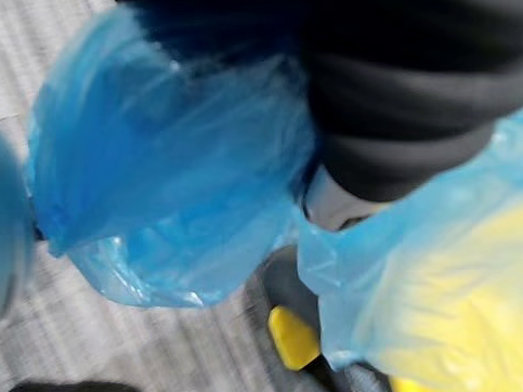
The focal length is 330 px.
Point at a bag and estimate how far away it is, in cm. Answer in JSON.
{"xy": [173, 136], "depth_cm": 7.9}
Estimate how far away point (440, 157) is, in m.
0.060
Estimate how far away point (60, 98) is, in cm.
8.4
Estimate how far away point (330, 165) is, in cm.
7.3
